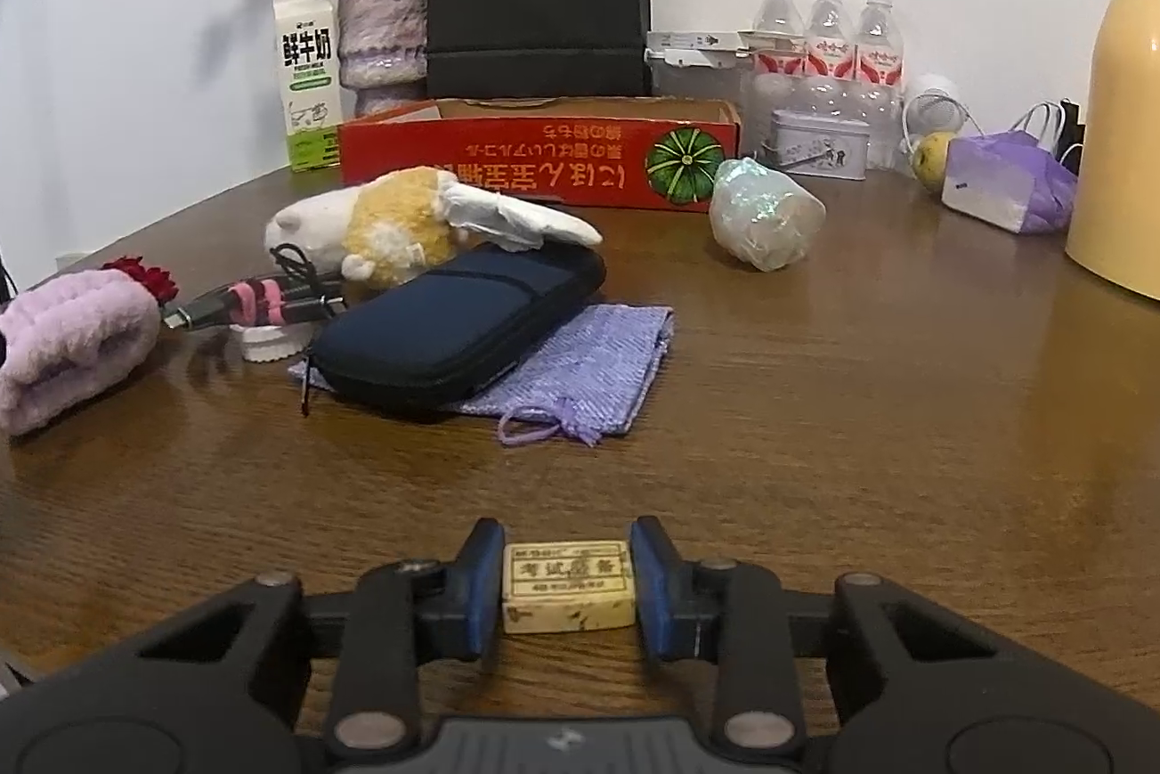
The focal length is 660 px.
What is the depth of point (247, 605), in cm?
8.0
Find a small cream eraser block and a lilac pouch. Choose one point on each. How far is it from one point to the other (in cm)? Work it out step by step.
Small cream eraser block: pixel (563, 587), depth ≈ 13.4 cm
Lilac pouch: pixel (78, 334), depth ≈ 22.1 cm
Difference across the image ≈ 21.3 cm
Depth difference = 22.1 - 13.4 = 8.7 cm
Total distance = √(difference across the image² + depth difference²) = √(21.3² + 8.7²) = 23.0 cm
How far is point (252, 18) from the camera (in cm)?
80.1
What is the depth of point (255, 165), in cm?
91.6
